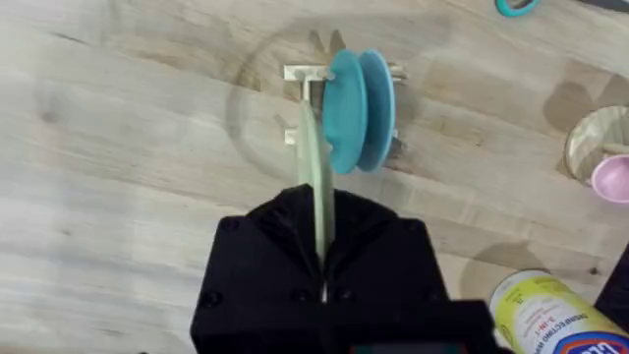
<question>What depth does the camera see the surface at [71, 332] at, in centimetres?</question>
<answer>Roughly 44.3 centimeters</answer>
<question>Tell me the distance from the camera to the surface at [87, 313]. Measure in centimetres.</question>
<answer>Roughly 43.8 centimeters</answer>
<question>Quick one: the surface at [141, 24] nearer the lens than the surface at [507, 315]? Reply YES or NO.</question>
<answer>YES</answer>
